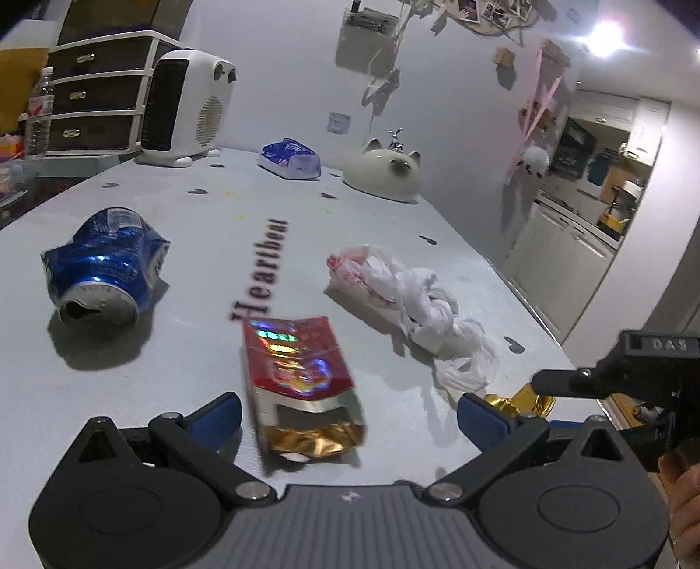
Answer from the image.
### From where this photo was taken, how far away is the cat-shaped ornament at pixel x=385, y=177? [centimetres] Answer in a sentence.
The cat-shaped ornament at pixel x=385, y=177 appears at a camera distance of 62.7 centimetres.

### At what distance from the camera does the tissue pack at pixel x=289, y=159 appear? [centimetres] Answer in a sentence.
The tissue pack at pixel x=289, y=159 is at a depth of 55.7 centimetres.

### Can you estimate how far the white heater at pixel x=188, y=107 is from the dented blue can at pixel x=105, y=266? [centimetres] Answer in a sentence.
Between the dented blue can at pixel x=105, y=266 and the white heater at pixel x=188, y=107, the distance is 48.5 centimetres.

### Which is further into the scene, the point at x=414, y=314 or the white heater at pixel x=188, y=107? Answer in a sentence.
Between the point at x=414, y=314 and the white heater at pixel x=188, y=107, the object deeper in the scene is the white heater at pixel x=188, y=107.

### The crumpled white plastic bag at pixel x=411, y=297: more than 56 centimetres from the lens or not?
no

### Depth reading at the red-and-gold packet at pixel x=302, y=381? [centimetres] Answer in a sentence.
The camera sees the red-and-gold packet at pixel x=302, y=381 at a depth of 15.2 centimetres.

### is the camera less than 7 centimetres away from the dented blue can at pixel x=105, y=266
no

